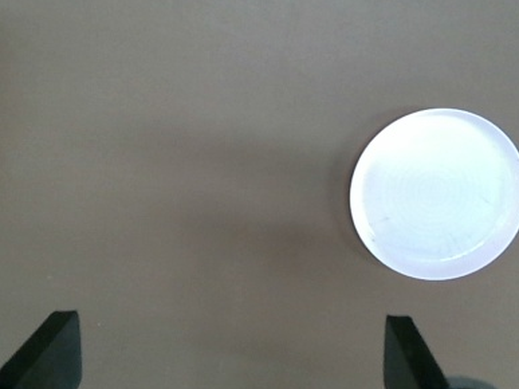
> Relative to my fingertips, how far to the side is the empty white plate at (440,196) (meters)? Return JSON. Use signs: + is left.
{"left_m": -0.196}
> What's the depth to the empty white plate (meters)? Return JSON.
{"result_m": 0.558}
